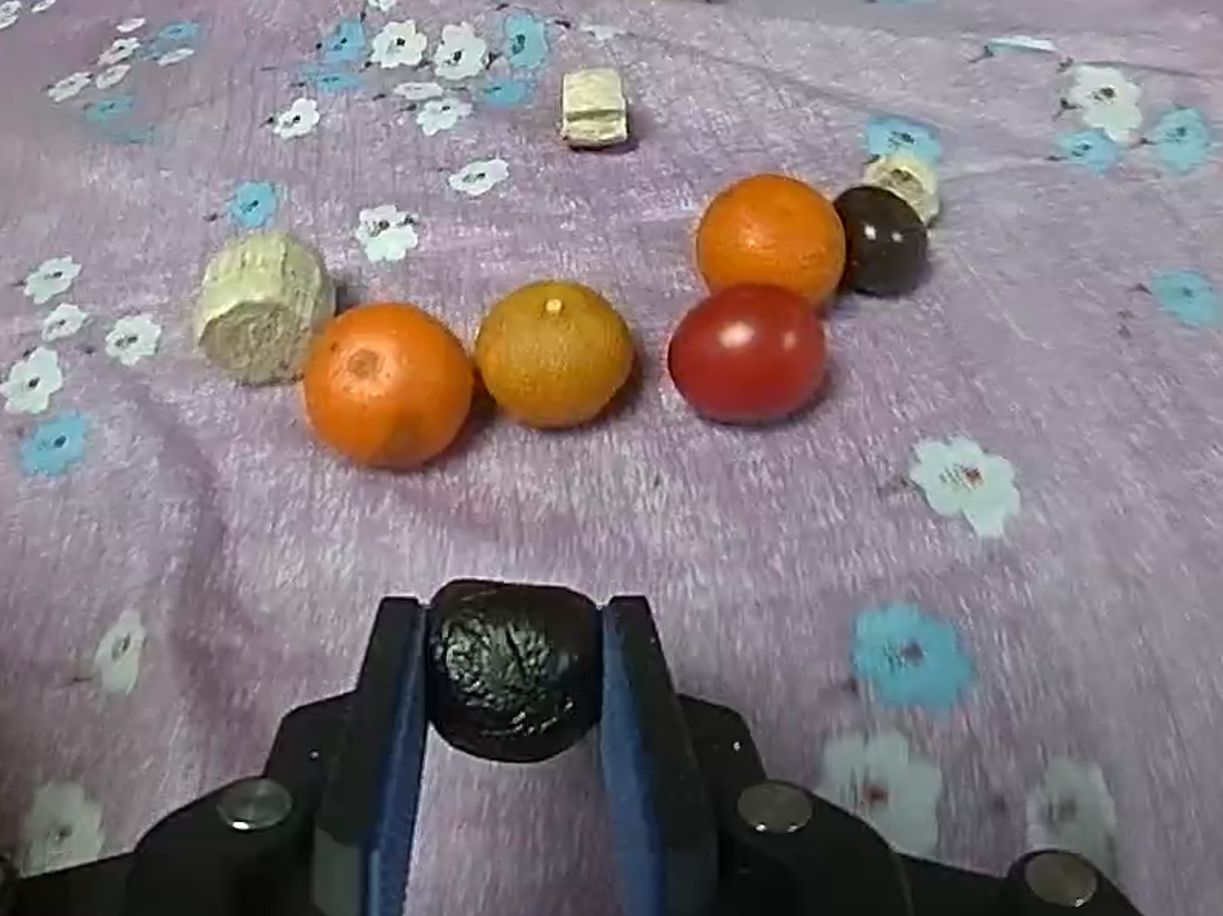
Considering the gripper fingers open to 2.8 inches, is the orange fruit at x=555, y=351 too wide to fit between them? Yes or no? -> No.
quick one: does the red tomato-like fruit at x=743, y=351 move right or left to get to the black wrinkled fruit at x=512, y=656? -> Left.
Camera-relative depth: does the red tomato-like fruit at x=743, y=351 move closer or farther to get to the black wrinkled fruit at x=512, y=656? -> Closer.
